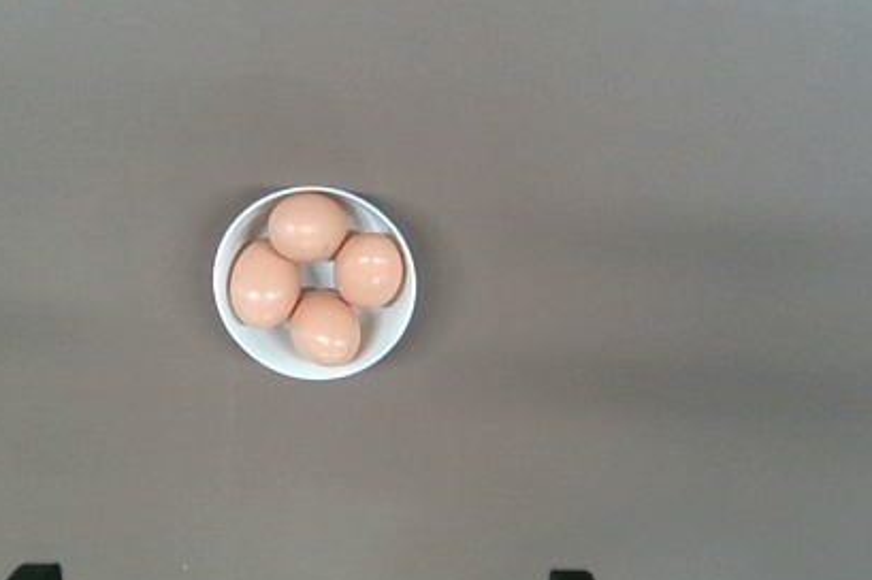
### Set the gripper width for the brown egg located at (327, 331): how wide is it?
4.0 centimeters

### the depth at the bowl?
50.2 centimeters

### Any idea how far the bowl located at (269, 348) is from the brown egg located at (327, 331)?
4.0 centimeters

